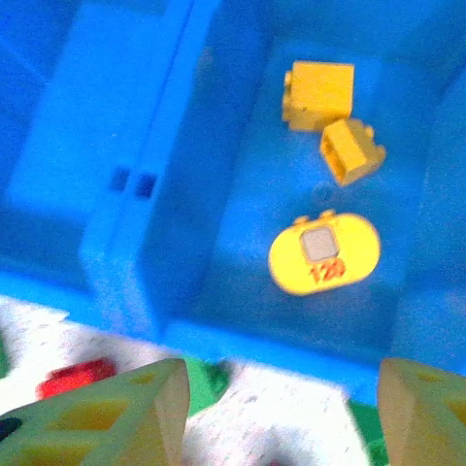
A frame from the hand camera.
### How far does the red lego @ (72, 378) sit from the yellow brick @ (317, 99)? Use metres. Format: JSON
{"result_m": 0.22}

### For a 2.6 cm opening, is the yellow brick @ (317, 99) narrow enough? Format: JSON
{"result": false}

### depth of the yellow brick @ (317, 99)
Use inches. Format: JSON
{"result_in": 9}

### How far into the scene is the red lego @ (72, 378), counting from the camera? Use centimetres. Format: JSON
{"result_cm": 21}

